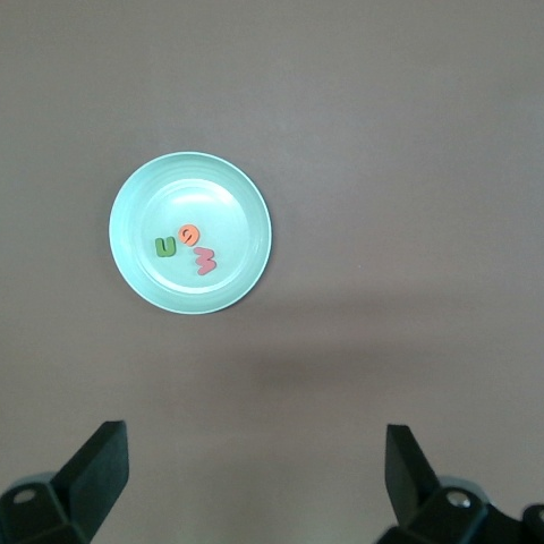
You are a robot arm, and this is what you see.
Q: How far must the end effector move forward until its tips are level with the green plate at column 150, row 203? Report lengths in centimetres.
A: 40.3 cm.
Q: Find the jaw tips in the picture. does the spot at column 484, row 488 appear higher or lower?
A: Lower.
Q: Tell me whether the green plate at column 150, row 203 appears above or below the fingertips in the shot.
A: Above.
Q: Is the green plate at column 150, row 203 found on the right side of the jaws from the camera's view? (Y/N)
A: N.
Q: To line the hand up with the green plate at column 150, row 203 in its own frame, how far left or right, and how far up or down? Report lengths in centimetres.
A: Left: 16.1 cm; up: 10.3 cm.
